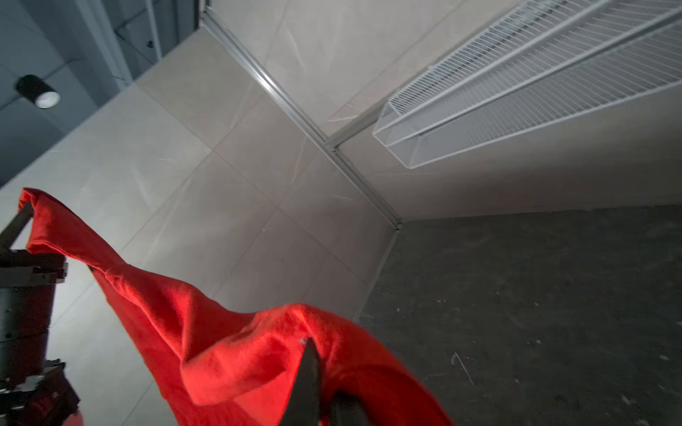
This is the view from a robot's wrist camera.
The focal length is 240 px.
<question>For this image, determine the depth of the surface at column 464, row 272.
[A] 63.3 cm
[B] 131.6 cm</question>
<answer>A</answer>
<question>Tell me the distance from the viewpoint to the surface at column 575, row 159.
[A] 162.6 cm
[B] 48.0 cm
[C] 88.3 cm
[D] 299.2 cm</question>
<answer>B</answer>
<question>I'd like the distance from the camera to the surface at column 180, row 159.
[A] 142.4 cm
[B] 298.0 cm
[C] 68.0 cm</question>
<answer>C</answer>
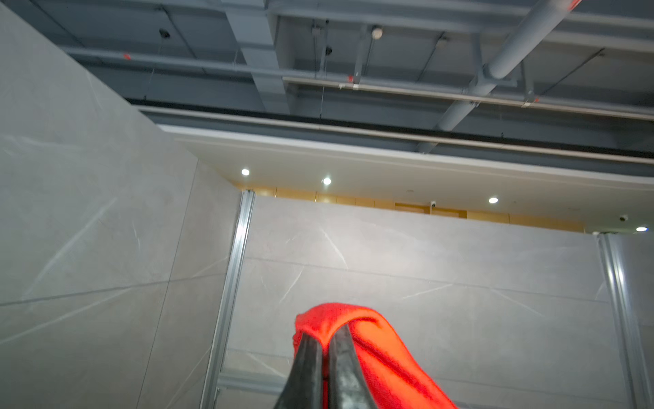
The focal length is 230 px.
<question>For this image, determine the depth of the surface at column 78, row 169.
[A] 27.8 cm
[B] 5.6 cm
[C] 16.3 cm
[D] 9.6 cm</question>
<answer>A</answer>
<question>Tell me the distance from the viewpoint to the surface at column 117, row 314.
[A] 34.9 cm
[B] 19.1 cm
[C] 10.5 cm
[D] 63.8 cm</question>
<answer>A</answer>
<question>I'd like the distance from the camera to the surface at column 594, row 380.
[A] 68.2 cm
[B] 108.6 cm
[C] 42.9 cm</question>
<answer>A</answer>
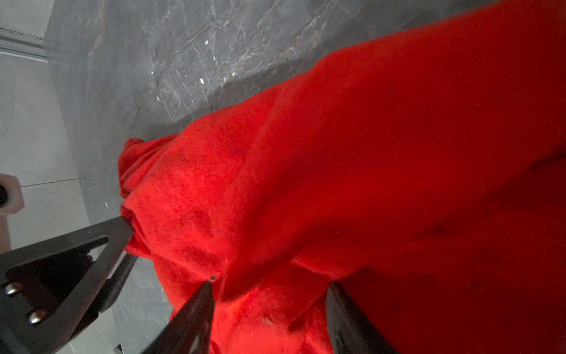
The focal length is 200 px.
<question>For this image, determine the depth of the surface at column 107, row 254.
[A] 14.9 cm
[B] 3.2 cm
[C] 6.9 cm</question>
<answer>A</answer>
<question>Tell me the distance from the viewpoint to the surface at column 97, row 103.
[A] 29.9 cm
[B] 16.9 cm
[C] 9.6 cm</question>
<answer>A</answer>
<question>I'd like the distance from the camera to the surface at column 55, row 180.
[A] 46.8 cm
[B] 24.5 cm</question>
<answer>A</answer>
